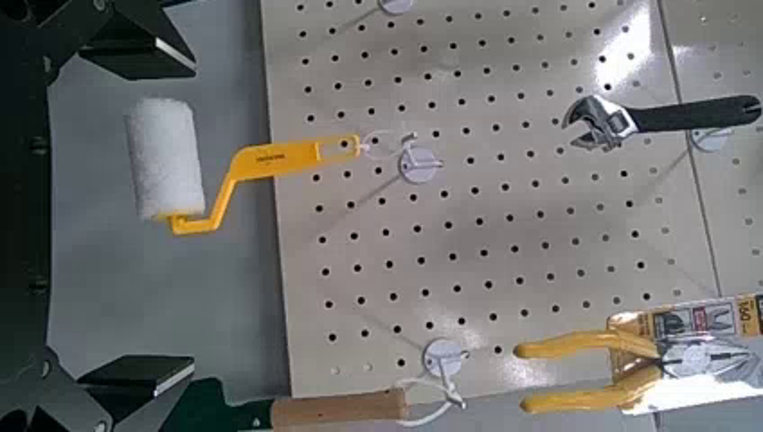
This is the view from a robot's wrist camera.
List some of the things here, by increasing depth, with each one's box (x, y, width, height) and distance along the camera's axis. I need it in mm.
wooden handled tool: [162, 378, 246, 54]; 251 mm
white paint roller: [126, 99, 79, 121]; 260 mm
yellow handled pliers: [515, 329, 244, 85]; 268 mm
white pegboard: [263, 0, 453, 396]; 359 mm
white pegboard hook: [398, 133, 46, 51]; 362 mm
white pegboard hook: [689, 128, 45, 25]; 373 mm
white pegboard: [666, 0, 97, 295]; 395 mm

